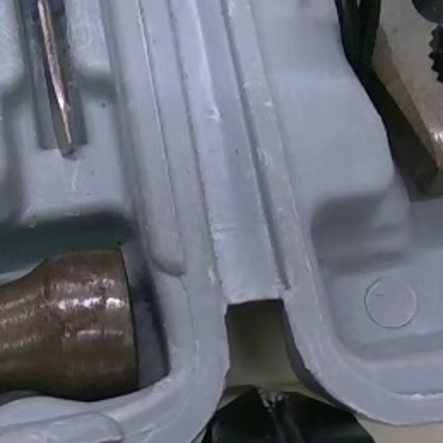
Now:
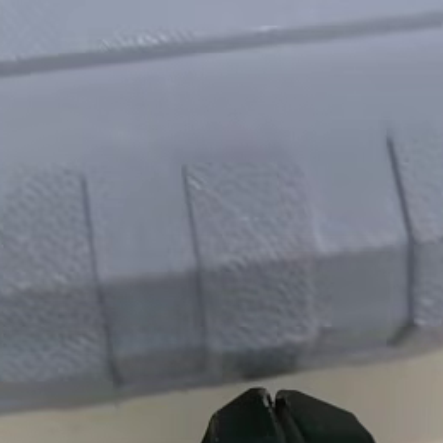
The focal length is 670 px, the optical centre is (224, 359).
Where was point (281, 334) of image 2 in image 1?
moved
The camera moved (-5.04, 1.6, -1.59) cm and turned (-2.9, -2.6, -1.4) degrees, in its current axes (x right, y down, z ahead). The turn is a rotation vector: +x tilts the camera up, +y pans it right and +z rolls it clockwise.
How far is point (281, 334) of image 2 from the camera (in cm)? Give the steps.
In image 1: it moved, so can't triangulate
Depth ≈ 7.7 cm
